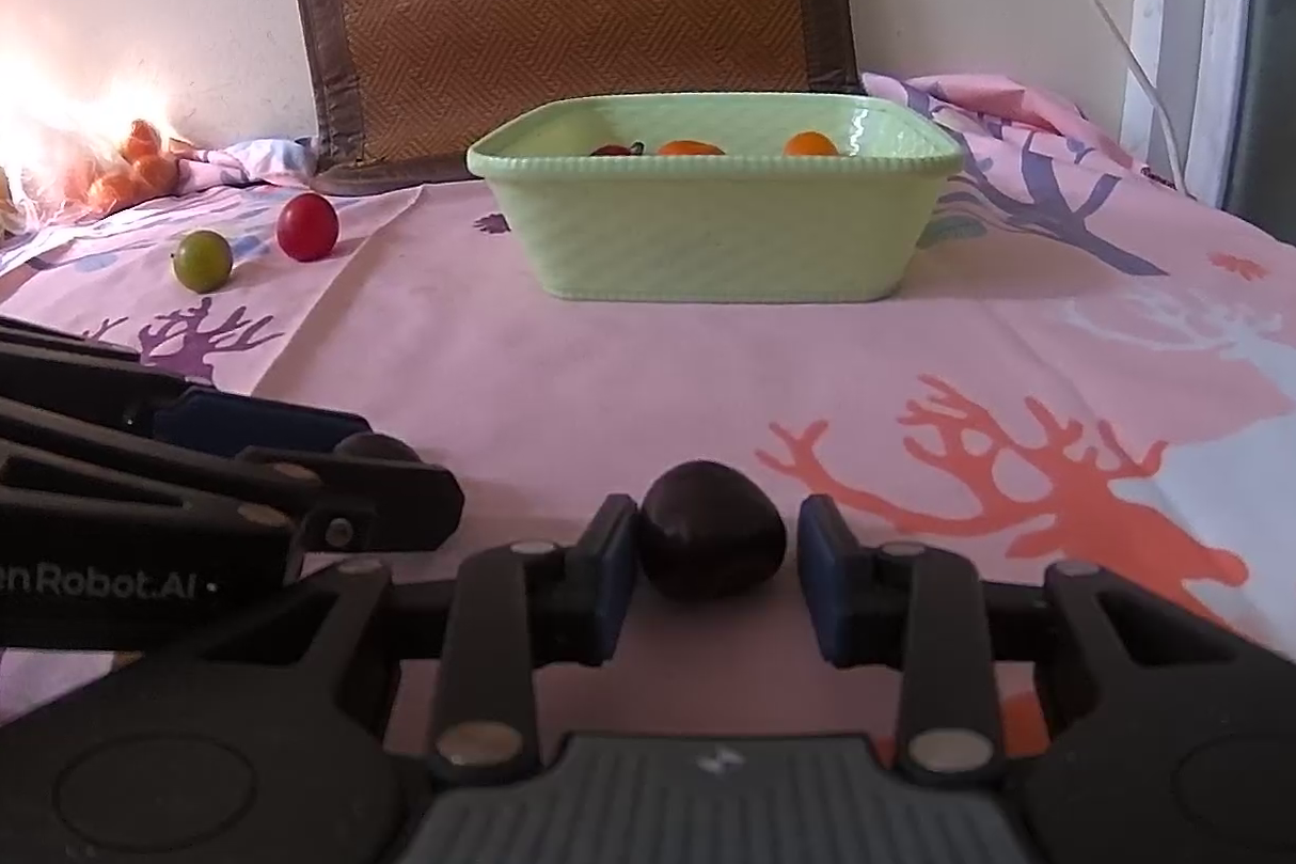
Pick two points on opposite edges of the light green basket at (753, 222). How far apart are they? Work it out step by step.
Physical size: about 14.4 cm
Edge pixels: (495, 195), (935, 199)
Size in the image = sqrt((935 - 495)^2 + (199 - 195)^2) = 440 px
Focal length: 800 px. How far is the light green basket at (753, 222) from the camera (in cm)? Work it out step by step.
Depth = focal length * physical size / size in the image = 800 * 14.4 / 440 = 26.2 cm
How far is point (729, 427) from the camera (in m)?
0.205
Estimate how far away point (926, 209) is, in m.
0.255
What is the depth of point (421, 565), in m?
0.156
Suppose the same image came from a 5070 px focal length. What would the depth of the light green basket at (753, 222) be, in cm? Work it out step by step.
Depth = focal length * physical size / size in the image = 5070 * 14.4 / 440 = 165.9 cm
